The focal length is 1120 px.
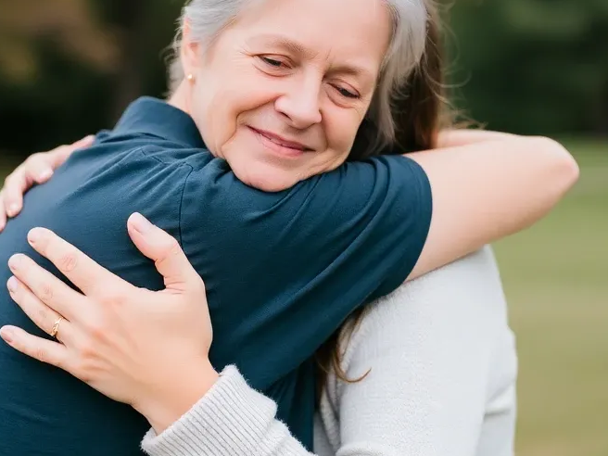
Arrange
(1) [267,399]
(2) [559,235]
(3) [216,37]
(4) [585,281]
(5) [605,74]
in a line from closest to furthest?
(1) [267,399] → (3) [216,37] → (4) [585,281] → (2) [559,235] → (5) [605,74]

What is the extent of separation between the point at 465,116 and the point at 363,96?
0.95 m

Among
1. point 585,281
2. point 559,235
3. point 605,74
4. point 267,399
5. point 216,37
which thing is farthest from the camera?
point 605,74

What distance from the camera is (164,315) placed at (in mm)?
1567

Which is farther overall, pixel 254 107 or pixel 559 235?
pixel 559 235

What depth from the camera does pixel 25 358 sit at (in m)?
1.61

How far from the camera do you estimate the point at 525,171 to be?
202 centimetres

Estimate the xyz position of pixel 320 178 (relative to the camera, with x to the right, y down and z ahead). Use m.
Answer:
(0.03, -0.08, 1.74)

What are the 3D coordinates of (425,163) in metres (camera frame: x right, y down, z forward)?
(0.21, -0.11, 1.90)

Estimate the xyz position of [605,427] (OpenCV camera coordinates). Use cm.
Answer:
(176, 116, 664)

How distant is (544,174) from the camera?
6.75 feet

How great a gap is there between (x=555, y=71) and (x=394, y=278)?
53.9 metres

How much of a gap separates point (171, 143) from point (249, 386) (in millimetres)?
436

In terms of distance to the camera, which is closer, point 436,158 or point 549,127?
point 436,158

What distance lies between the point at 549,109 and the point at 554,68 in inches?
94.9

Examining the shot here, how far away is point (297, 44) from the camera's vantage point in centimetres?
176

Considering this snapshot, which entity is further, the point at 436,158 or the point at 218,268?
the point at 436,158

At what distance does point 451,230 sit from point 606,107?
182 feet

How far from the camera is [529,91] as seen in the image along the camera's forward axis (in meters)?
55.4

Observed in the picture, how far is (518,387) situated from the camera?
7446mm

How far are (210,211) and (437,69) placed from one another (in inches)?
25.3

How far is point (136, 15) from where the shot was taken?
33787 millimetres

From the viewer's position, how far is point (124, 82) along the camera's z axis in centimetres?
3356
